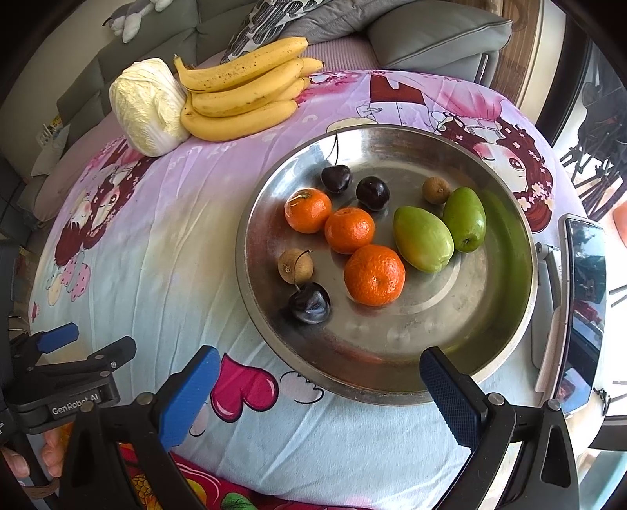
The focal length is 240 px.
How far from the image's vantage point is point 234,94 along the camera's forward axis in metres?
0.229

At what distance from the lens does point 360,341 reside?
16.4cm

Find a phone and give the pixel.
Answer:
[584, 302]

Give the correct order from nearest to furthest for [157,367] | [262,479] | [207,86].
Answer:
[262,479], [157,367], [207,86]

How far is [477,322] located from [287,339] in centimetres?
14.0

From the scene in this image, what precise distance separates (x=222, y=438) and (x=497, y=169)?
0.365 metres

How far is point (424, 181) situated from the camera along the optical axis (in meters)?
0.202

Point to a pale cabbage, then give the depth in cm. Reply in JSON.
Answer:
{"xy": [146, 105], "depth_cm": 19.5}

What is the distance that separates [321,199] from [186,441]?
0.231 meters

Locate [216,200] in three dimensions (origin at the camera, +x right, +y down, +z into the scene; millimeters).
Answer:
(-108, -82, 232)

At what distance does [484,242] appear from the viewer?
17.1cm

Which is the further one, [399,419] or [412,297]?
[412,297]

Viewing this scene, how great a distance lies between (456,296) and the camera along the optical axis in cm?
16.4

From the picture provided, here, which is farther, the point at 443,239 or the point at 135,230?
the point at 135,230

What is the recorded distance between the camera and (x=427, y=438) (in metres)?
0.124

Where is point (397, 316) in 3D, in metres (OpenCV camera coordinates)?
(0.057, 0.029, 0.167)

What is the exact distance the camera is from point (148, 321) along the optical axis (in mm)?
192

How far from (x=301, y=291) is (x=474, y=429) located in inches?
5.22

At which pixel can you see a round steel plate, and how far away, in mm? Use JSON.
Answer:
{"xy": [505, 314], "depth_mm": 137}

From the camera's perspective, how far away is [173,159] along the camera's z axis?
280mm
